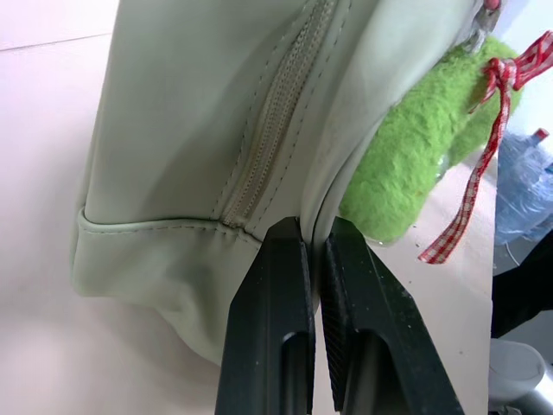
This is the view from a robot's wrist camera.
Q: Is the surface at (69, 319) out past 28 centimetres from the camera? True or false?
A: False.
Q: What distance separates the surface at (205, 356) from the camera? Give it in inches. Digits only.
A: 5.4
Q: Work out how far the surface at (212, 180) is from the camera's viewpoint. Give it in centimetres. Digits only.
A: 10.5
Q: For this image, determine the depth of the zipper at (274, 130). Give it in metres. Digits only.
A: 0.093
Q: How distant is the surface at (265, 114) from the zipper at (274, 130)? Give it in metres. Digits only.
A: 0.005
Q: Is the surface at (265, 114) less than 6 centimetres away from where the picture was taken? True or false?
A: False.
